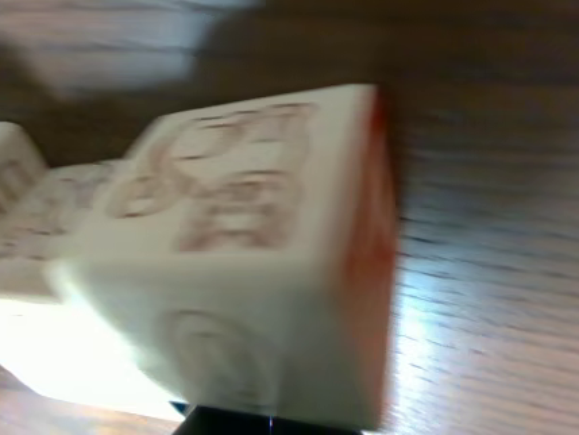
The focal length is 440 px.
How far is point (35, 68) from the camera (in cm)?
6.6
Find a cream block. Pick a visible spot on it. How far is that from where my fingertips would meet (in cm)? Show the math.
Where the fingertips would meet: pixel (261, 350), depth ≈ 9.5 cm
Cream block: pixel (226, 258), depth ≈ 4.0 cm
Forward = object depth - fingertip depth = 4.0 - 9.5 = -5.5 cm
Right of the fingertips ≈ -0.3 cm
Down from the fingertips ≈ -2.9 cm
Distance = √(forward² + right² + down²) = √((-5.5)² + (-0.3)² + (-2.9)²) = 6.2 cm
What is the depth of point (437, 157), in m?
0.058
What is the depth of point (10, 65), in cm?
6.8
